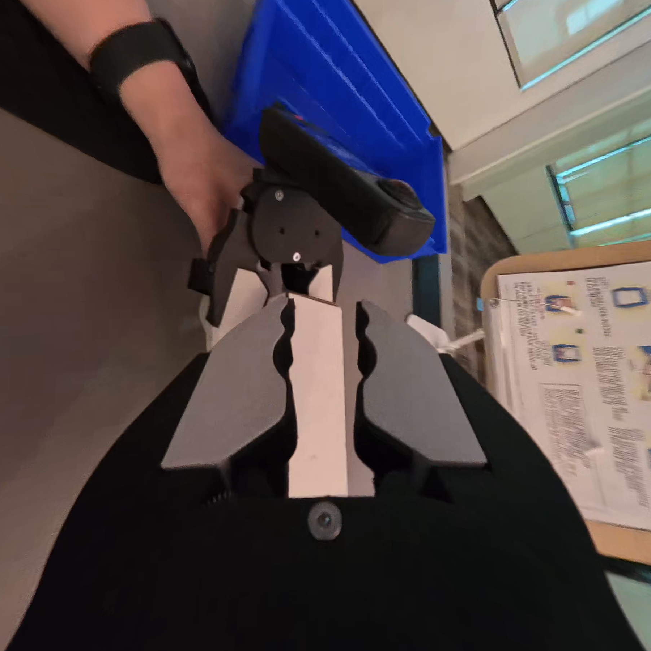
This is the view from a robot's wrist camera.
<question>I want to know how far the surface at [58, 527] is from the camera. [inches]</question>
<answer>6.9 in</answer>
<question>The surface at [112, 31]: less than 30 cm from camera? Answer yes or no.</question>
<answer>yes</answer>
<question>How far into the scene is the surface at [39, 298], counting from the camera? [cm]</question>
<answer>18.2 cm</answer>
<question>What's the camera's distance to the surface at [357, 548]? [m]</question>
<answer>0.048 m</answer>
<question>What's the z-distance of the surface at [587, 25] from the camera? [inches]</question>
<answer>84.1 in</answer>
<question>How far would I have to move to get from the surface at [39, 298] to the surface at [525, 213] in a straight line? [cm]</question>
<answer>510.4 cm</answer>
